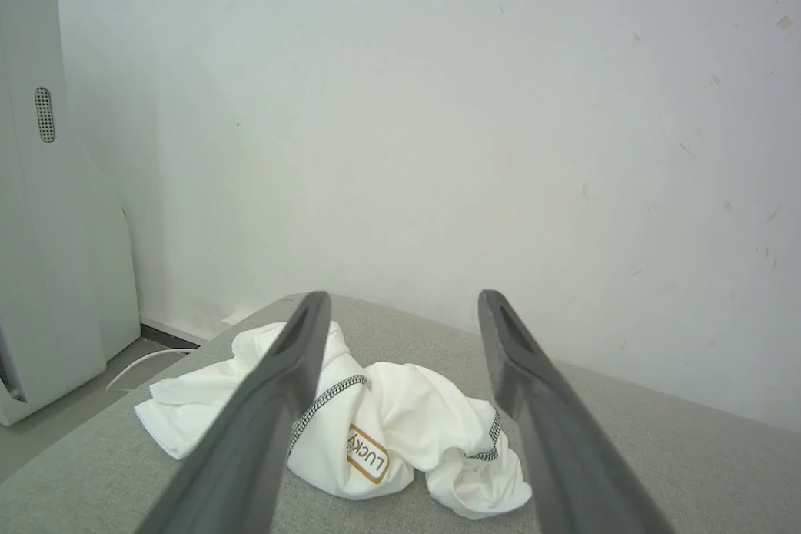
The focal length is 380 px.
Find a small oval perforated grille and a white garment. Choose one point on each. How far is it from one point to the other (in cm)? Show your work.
Small oval perforated grille: pixel (41, 96), depth ≈ 59.6 cm
White garment: pixel (390, 421), depth ≈ 28.3 cm
Offset across the image ≈ 71.0 cm
Depth offset = 59.6 − 28.3 = 31.3 cm
Distance = √(offset across the image² + depth offset²) = √(71.0² + 31.3²) = 77.6 cm
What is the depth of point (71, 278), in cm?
72.5
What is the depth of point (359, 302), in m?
0.579
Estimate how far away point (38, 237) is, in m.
0.643
